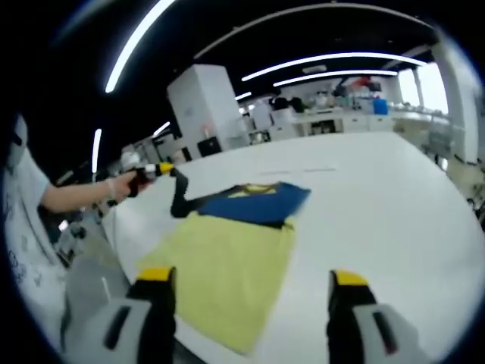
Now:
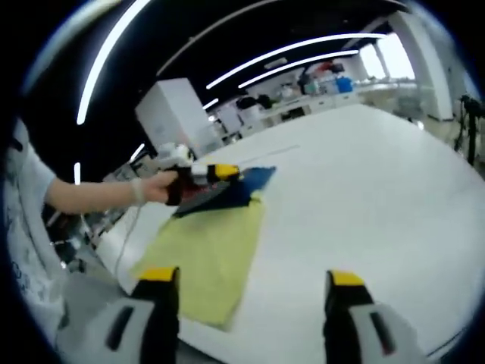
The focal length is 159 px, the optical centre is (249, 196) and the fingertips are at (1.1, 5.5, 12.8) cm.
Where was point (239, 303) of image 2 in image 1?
[262, 334]
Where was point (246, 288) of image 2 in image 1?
[271, 319]
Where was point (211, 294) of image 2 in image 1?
[234, 318]
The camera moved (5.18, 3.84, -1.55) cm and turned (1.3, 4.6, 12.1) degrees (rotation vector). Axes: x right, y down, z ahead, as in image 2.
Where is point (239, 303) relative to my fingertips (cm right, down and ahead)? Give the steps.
In image 1: (262, 334)
Lens distortion: too large to triangulate
Estimated depth ≈ 16.1 cm
Right of the camera ≈ -1.3 cm
Down from the camera ≈ 13.1 cm
From the fingertips = (right, down, depth) - fingertips = (-1.3, 13.1, 16.1) - (1.1, 5.5, 12.8) = (-2.4, 7.6, 3.3) cm
Between the fingers? no
